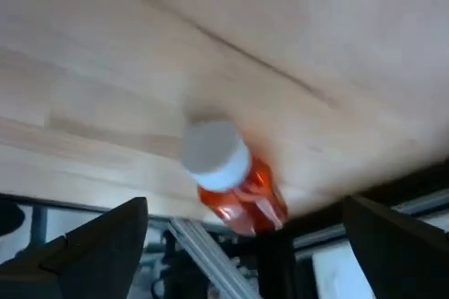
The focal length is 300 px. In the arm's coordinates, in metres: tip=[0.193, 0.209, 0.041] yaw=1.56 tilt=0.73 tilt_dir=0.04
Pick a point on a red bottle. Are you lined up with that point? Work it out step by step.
Red bottle: pixel (239, 194)
Spot straight below the gripper: (244, 99)
Gap right in the image ≈ -0.003 m
Gap up in the image ≈ -0.043 m
Image right, in the arm's axes = (cos(yaw), sin(yaw)) = (cos(1.56), sin(1.56)) = (0.011, 1.000)
Image up, in the arm's axes = (-sin(yaw), cos(yaw)) = (-1.000, 0.011)
Move = gap right × image right + gap up × image up = -0.003 × (0.011, 1.000) + (-0.043) × (-1.000, 0.011) = (0.043, -0.003) m
Goal = tip + move = (0.193, 0.209) + (0.043, -0.003) = (0.236, 0.206) m
Distance to move = √(0.043² + (-0.003)²) = 0.043 m
Lined up (within 0.02 m)? 0.043 ≥ 0.02, so no
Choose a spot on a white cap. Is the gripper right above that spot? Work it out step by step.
White cap: pixel (217, 160)
Spot straight below the gripper: (244, 99)
Gap right in the image ≈ -0.013 m
Gap up in the image ≈ -0.013 m
Image right, in the arm's axes = (cos(yaw), sin(yaw)) = (cos(1.56), sin(1.56)) = (0.011, 1.000)
Image up, in the arm's axes = (-sin(yaw), cos(yaw)) = (-1.000, 0.011)
Move = gap right × image right + gap up × image up = -0.013 × (0.011, 1.000) + (-0.013) × (-1.000, 0.011) = (0.013, -0.013) m
Goal = tip + move = (0.193, 0.209) + (0.013, -0.013) = (0.206, 0.196) m
Distance to move = √(0.013² + (-0.013)²) = 0.018 m
Lined up (within 0.02 m)? 0.018 < 0.02, so yes
